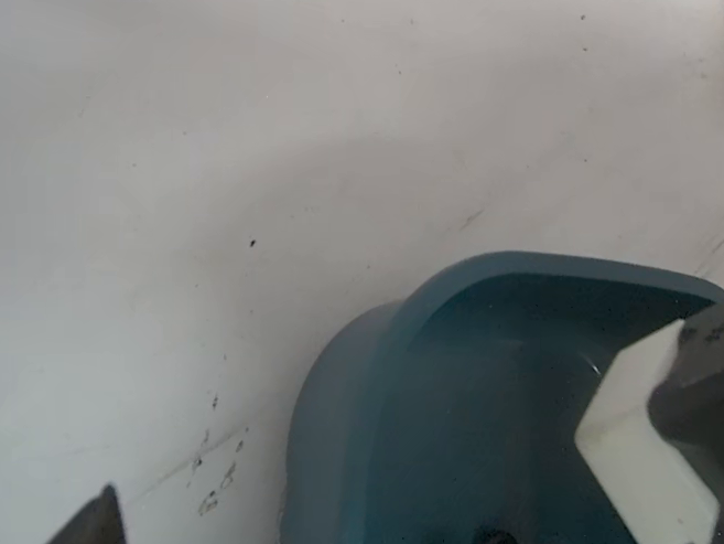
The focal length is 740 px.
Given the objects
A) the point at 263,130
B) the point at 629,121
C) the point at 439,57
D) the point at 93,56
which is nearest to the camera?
the point at 93,56

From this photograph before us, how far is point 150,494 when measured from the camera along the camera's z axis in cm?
21.4

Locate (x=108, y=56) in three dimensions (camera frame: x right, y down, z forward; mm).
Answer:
(-72, -58, 212)

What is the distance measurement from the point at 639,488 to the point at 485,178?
0.470ft

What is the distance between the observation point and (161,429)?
21.6cm

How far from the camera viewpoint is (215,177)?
22.5cm

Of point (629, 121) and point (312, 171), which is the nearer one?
point (312, 171)

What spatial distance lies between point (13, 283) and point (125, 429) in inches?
1.79

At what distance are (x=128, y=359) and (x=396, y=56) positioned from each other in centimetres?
12.6

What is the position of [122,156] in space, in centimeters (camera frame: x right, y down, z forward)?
(-6.6, -3.2, 21.3)

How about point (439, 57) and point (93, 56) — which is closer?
point (93, 56)

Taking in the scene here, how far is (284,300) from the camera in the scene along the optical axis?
9.18 inches

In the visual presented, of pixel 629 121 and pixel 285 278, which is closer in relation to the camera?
pixel 285 278

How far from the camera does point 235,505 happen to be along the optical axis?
0.224 m

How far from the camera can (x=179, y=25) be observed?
8.72 inches

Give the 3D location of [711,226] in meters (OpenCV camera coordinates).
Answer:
(0.161, -0.020, 0.331)

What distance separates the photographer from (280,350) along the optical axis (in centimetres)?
23.2

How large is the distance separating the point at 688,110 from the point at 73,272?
270 mm

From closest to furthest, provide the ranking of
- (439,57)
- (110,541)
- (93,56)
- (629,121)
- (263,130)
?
1. (110,541)
2. (93,56)
3. (263,130)
4. (439,57)
5. (629,121)

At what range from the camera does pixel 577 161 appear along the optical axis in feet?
0.968

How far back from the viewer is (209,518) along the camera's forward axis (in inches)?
8.68

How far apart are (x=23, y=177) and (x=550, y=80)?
0.637ft

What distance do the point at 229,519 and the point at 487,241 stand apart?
118 mm
